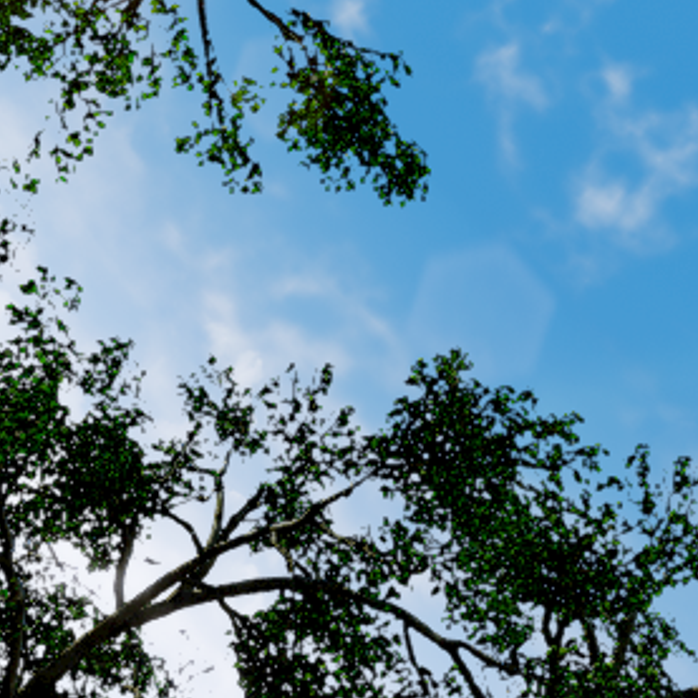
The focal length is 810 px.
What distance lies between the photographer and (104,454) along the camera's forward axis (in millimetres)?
15917

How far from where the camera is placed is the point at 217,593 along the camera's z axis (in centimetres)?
1563

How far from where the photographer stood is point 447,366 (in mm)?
11906

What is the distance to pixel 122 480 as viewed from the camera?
16.6 m

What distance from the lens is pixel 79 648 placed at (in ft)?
50.2

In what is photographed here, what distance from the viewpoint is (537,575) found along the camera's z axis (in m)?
31.6
